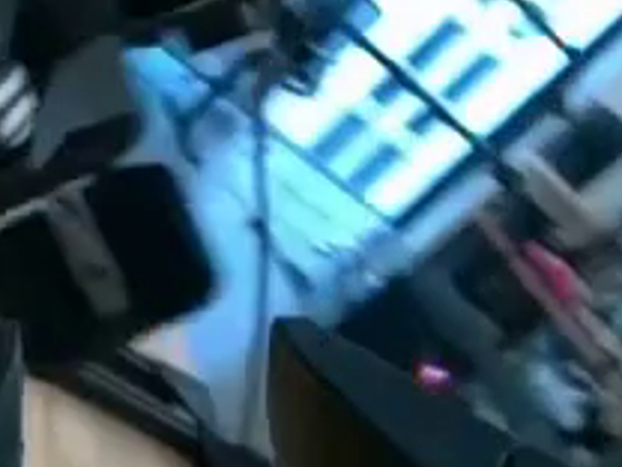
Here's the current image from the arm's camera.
Between point <112, 13> and point <548, 288>, the object deeper in the scene is point <548, 288>.
When point <614, 58> and point <375, 411> are compared by camera distance, the farther is point <614, 58>.
Relative to the camera, point <360, 294> sits at a depth of 455 cm.
